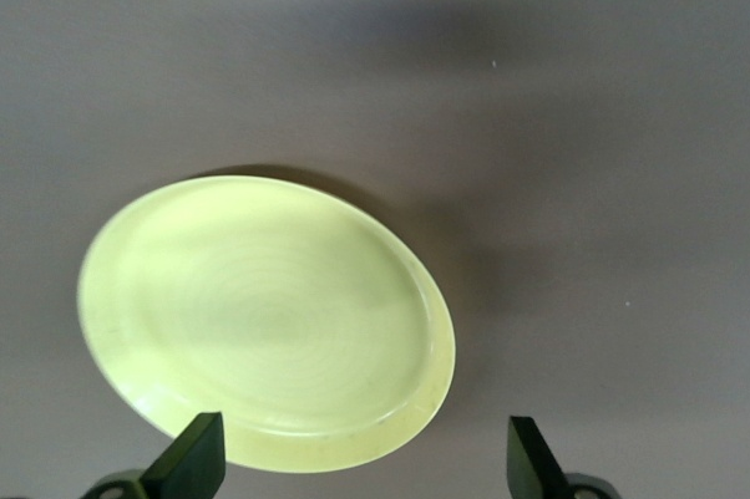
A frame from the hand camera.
Please say if the yellow plate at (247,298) is on the left or right of the tool. Answer in a sentence.
To center on the yellow plate, the arm must translate left.

camera view, up or down, to get the fingers pointed at the yellow plate
Answer in a sentence.
In the wrist camera frame, the gripper points at the yellow plate by going up.

How far must the jaws travel forward to reach the level of the yellow plate? Round it. Answer in a sentence.
Counting only the direction the gripper points, the yellow plate is ahead of the jaw tips by 0.09 meters.

